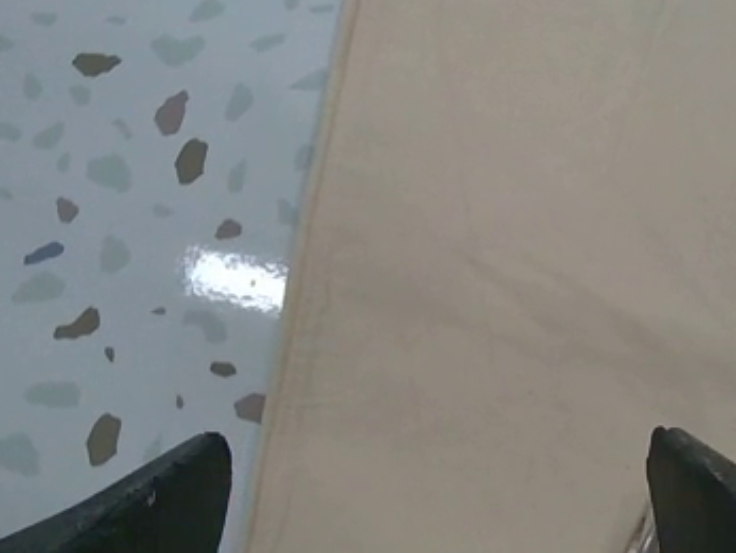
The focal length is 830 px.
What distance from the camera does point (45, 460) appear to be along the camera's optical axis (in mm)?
341

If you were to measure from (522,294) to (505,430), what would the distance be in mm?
57

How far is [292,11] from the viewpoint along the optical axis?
0.376 m

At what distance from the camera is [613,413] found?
0.328m

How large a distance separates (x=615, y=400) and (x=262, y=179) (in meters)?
0.174

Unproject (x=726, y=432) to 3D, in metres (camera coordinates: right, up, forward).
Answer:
(0.147, -0.064, 0.323)

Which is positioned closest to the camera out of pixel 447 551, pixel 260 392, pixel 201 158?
pixel 447 551

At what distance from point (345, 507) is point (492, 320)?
9.5 cm

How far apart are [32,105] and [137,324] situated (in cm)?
10.5

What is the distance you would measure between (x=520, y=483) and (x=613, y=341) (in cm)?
7.0

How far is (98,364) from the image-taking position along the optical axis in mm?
348

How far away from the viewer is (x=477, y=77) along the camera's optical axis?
1.187 ft

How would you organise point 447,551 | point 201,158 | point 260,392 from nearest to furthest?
point 447,551 → point 260,392 → point 201,158

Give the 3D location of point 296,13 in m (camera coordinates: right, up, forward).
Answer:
(-0.030, 0.115, 0.376)

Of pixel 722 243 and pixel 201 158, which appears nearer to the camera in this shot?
pixel 722 243

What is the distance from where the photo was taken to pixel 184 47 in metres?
0.376

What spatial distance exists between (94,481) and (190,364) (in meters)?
0.058

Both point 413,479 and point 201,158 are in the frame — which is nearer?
point 413,479

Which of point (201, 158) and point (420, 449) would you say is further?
point (201, 158)

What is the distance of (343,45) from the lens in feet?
1.211

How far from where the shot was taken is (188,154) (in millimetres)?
365

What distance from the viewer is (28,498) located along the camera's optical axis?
338 mm

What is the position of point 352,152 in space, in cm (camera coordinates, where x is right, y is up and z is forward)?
(-0.6, 5.2, 35.8)
